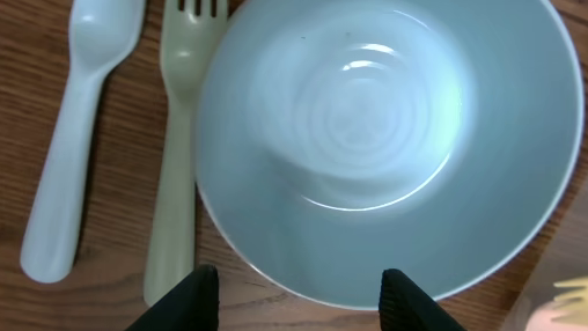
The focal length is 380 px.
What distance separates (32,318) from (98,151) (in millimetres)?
98

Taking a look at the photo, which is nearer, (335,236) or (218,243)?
(335,236)

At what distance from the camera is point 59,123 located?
15.3cm

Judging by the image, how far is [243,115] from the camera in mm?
147

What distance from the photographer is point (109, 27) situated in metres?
0.14

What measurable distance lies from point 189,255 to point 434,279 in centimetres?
10.7

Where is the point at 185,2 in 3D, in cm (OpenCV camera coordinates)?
(-4.1, -6.1, 13.9)

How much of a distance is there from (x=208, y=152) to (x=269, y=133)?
40mm

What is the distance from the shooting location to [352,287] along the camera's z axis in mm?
128

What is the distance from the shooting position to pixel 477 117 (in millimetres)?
142

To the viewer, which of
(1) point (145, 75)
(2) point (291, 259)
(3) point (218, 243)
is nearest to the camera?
(2) point (291, 259)

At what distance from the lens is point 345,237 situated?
0.14 meters

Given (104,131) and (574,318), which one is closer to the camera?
(104,131)

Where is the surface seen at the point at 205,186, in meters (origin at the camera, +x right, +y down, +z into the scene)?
(-0.027, 0.007, 0.117)

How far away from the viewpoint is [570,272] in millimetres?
182

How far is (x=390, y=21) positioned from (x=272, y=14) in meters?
0.05

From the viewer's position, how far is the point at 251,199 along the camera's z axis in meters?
0.14

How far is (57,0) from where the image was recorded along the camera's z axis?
0.465ft

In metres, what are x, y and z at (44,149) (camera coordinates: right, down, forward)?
(-0.107, -0.007, 0.162)

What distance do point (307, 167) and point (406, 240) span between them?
1.99 inches

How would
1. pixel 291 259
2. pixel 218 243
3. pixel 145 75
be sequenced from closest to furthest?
1. pixel 291 259
2. pixel 145 75
3. pixel 218 243

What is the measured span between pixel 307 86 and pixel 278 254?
0.219 feet

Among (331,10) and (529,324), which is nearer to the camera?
(331,10)
